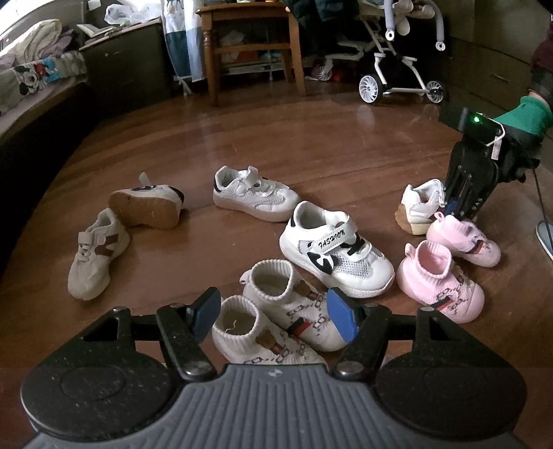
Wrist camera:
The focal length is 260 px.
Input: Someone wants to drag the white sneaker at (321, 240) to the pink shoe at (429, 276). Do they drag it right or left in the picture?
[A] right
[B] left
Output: A
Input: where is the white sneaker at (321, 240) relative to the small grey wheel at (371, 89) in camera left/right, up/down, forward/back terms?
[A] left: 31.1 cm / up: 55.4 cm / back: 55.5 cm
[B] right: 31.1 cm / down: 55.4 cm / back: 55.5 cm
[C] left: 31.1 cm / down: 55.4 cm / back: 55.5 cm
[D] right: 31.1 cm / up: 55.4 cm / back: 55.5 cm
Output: C
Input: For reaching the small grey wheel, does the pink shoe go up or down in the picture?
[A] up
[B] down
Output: A
